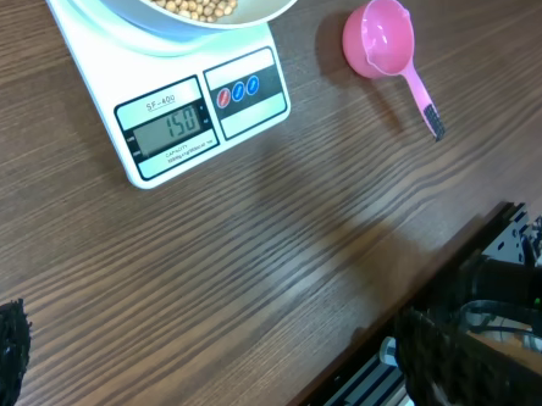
**How much space is there between your fingertips and the scoop at pixel (380, 45)?
[a] 0.199 meters
[b] 0.379 meters**
b

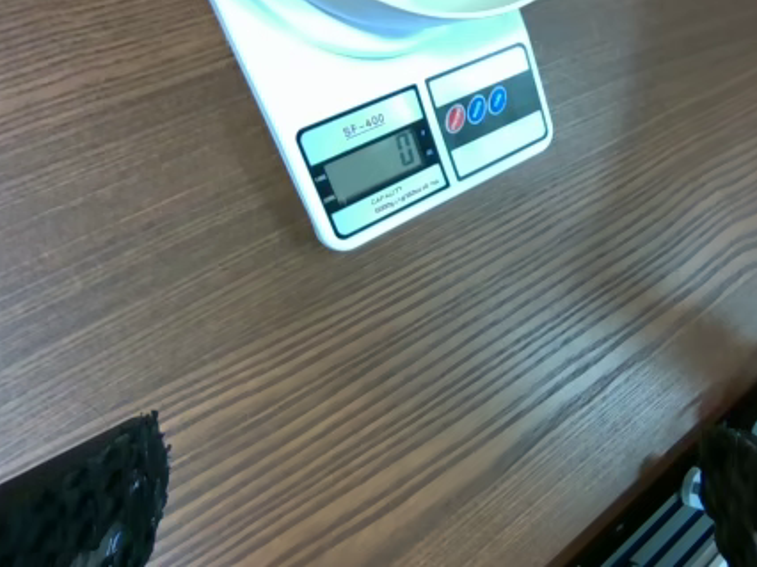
**How much space is there between your fingertips and the grey display at pixel (384, 159)?
[a] 0.115 meters
[b] 0.204 meters
[c] 0.065 meters
[d] 0.361 meters**
b

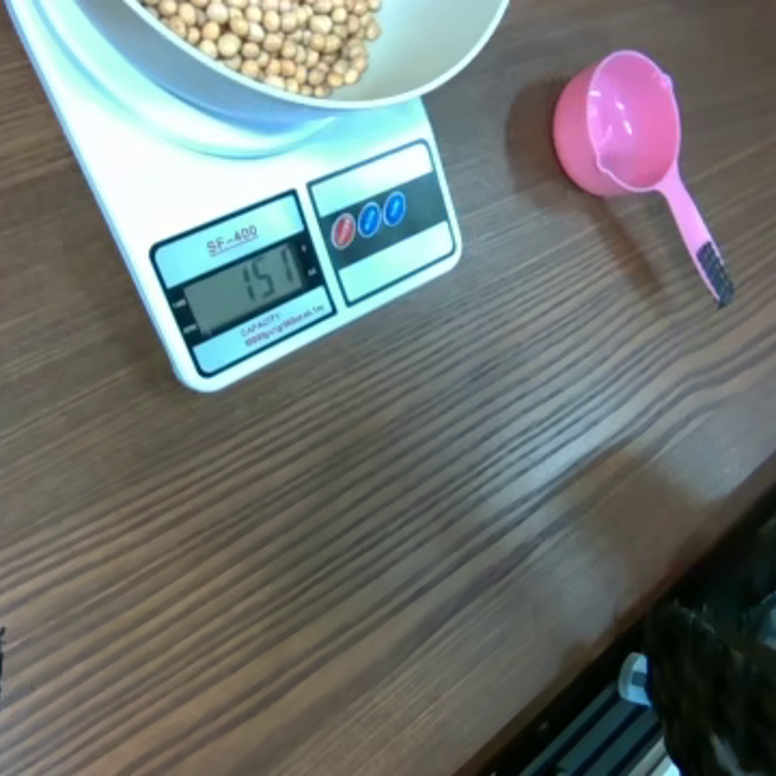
**How much space is there between your fingertips and the scoop at pixel (619, 132)?
[a] 1.233 meters
[b] 2.221 meters
[c] 0.380 meters
[d] 0.684 meters**
c

